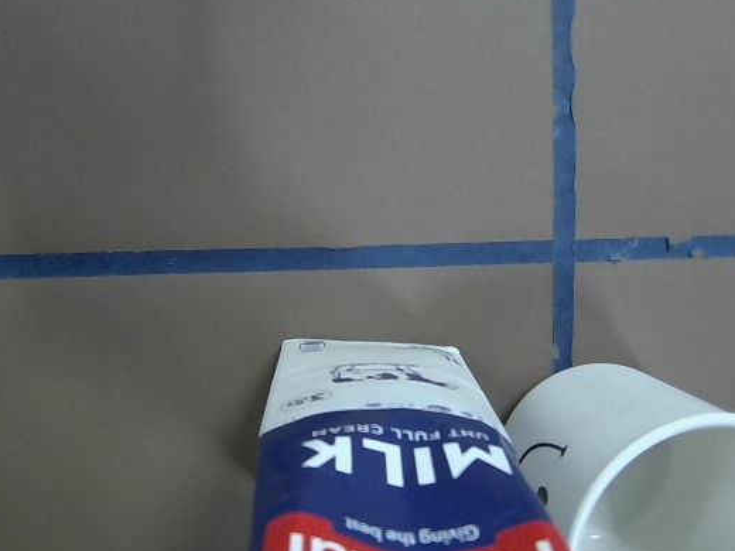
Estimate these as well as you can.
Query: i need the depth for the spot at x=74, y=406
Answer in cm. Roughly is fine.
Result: 27 centimetres
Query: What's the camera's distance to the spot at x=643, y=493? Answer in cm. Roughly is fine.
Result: 29 centimetres
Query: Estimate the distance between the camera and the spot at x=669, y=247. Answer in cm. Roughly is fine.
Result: 29 centimetres
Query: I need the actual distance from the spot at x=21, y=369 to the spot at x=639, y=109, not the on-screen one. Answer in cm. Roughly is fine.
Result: 28 centimetres
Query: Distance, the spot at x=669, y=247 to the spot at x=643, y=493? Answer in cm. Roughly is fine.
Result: 11 centimetres
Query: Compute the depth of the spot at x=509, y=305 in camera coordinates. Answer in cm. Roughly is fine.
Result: 29 centimetres
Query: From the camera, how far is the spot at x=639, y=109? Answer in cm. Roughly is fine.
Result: 28 centimetres
